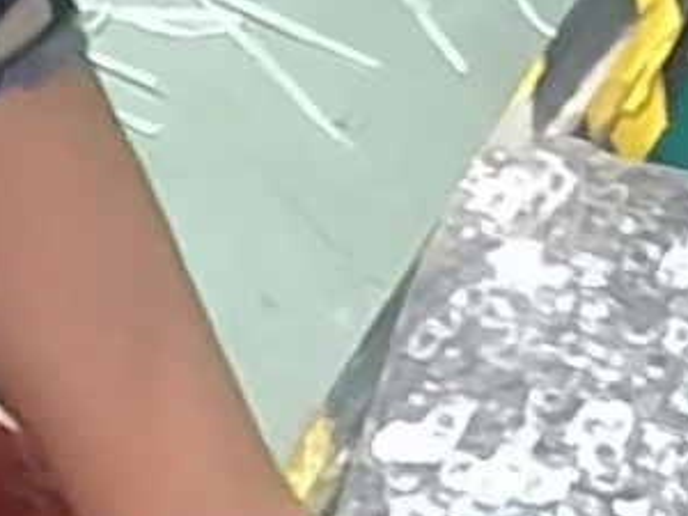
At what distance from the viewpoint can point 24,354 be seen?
1.455ft

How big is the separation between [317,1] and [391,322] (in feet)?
3.199

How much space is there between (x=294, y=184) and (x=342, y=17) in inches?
7.04

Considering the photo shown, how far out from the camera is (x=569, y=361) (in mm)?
561

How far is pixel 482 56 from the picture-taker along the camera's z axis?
59.34 inches

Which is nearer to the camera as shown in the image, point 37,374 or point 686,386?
point 37,374

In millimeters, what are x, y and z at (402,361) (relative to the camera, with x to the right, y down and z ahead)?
(21, 36, 583)

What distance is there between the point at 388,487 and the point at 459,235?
0.107 meters

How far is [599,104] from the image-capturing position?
0.651m

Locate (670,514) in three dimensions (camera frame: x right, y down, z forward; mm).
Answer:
(105, 83, 522)

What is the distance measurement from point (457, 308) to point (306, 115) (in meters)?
0.927

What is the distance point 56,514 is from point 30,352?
4.8 cm

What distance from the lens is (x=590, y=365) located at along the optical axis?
1.828ft

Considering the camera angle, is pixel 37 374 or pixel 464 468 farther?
pixel 464 468

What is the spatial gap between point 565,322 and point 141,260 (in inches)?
7.17

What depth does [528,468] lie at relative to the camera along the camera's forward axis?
1.763ft

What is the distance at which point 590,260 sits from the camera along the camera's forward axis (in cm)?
58.6

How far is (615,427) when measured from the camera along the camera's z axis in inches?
21.27

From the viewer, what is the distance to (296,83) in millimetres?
1510

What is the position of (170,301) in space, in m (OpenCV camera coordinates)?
(-0.046, 0.012, 0.453)
